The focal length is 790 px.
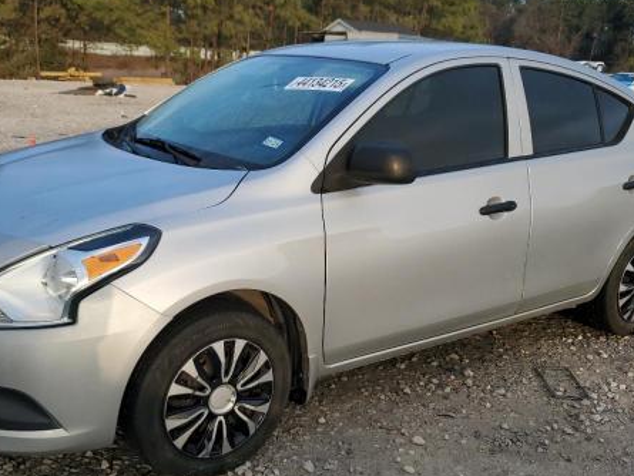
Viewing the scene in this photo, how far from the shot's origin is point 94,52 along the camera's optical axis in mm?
46025

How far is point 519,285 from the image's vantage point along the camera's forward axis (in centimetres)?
408

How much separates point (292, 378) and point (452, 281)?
895 millimetres

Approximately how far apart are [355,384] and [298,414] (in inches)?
18.2

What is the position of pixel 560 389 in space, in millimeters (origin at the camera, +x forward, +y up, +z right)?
(4266, -819, 1314)

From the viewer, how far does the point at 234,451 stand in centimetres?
323

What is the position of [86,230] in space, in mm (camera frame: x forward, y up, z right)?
(2864, 28, -838)

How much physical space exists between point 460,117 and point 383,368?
1431 millimetres

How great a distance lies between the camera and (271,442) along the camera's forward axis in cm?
353

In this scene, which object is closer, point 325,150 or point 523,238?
point 325,150

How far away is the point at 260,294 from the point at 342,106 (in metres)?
0.92

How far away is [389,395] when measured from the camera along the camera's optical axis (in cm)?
405

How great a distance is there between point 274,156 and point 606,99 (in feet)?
7.49

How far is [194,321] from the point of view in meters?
2.97

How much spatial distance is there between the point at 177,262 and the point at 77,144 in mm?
1466

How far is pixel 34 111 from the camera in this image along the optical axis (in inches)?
703

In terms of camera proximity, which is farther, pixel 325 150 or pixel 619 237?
pixel 619 237

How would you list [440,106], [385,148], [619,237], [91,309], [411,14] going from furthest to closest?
[411,14]
[619,237]
[440,106]
[385,148]
[91,309]

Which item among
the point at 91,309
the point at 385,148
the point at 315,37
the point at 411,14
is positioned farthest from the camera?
the point at 411,14

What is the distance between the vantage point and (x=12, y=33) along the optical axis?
4133 centimetres

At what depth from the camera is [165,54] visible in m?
44.5

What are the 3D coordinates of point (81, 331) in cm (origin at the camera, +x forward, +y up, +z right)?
(271, -32, -81)

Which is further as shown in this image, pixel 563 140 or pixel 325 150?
pixel 563 140
